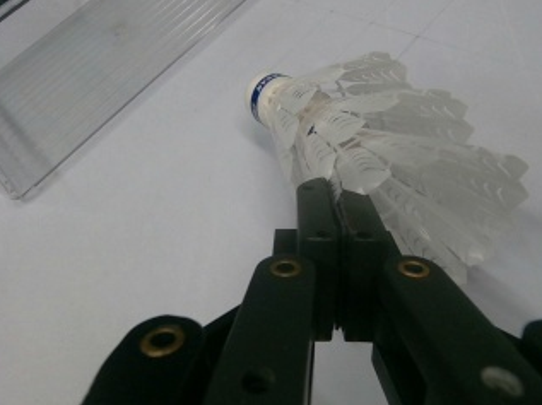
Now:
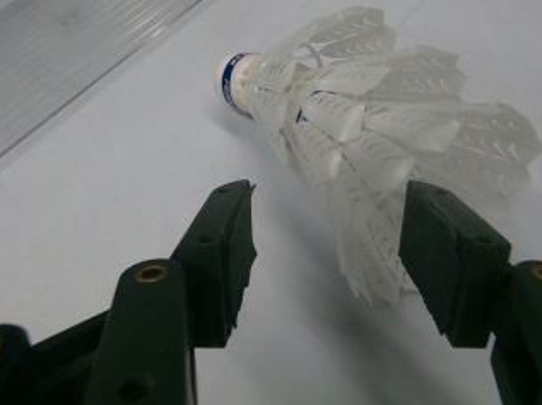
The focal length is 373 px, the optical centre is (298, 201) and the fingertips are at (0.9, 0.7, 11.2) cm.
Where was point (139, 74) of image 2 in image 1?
[180, 82]
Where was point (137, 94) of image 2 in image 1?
[179, 102]
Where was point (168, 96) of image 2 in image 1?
[204, 105]
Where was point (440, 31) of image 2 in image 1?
[464, 34]
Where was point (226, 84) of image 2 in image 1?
[254, 101]
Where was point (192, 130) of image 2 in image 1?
[224, 139]
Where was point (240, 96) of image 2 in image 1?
[264, 112]
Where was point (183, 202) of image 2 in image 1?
[217, 205]
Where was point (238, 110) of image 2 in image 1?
[262, 124]
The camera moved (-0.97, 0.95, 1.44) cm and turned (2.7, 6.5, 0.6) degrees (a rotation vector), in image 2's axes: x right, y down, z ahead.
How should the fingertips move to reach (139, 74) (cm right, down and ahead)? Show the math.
Match in image 1: (180, 82)
Lens distortion: small
Corrected for the turn = (180, 82) rotated by (-2.7, -6.5, -0.6) degrees = (132, 98)
Parallax in y = 98 − 74 = 24 px
Pixels from centre = 98 − 201 = -103 px
Depth = (focal length × move down − pixels from centre × move ahead) ÷ parallax = (373 × 0.95 − (-103) × 1.44) ÷ 24 = (354.35 − (-148.32)) ÷ 24 = 502.67 ÷ 24 = 20.9 cm
Right of the camera = (x − centre x) × depth ÷ focal length = (139 − 298) × 20.9 ÷ 373 = -8.9 cm
Down from the camera = (y − centre y) × depth ÷ focal length = (74 − 201) × 20.9 ÷ 373 = -7.1 cm
From the fingertips = (right, down, depth) − fingertips = (-8.9, -7.1, 20.9) − (0.9, 0.7, 11.2) = (-9.8, -7.8, 9.7) cm
Between the fingers? no
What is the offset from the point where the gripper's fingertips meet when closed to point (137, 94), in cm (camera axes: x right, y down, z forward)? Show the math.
Match in image 1: (179, 102)
Lens distortion: small
Corrected for the turn = (179, 102) rotated by (-2.7, -6.5, -0.6) degrees = (131, 118)
Parallax in y = 118 − 94 = 24 px
Pixels from centre = 118 − 201 = -83 px
Depth = (focal length × move down − pixels from centre × move ahead) ÷ parallax = (373 × 0.95 − (-83) × 1.44) ÷ 24 = (354.35 − (-119.52)) ÷ 24 = 473.87 ÷ 24 = 19.7 cm
Right of the camera = (x − centre x) × depth ÷ focal length = (137 − 298) × 19.7 ÷ 373 = -8.5 cm
Down from the camera = (y − centre y) × depth ÷ focal length = (94 − 201) × 19.7 ÷ 373 = -5.7 cm
From the fingertips = (right, down, depth) − fingertips = (-8.5, -5.7, 19.7) − (0.9, 0.7, 11.2) = (-9.4, -6.4, 8.5) cm
Between the fingers? no
